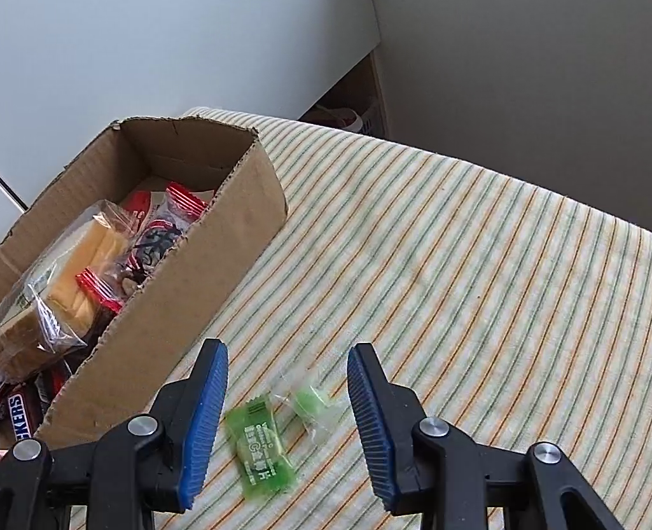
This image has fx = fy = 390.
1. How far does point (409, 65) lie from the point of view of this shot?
Approx. 63.8 cm.
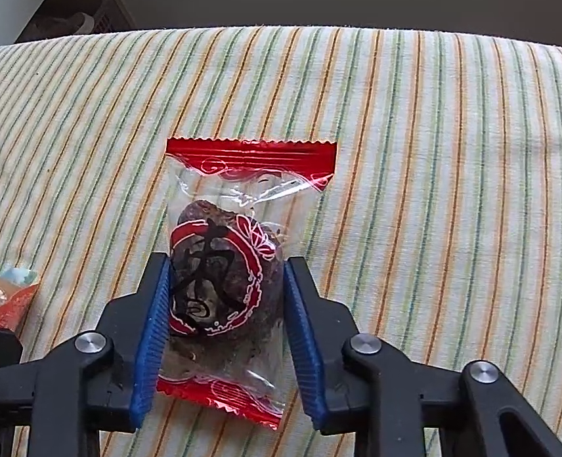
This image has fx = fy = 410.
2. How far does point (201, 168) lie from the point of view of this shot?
Approx. 12.2 cm.
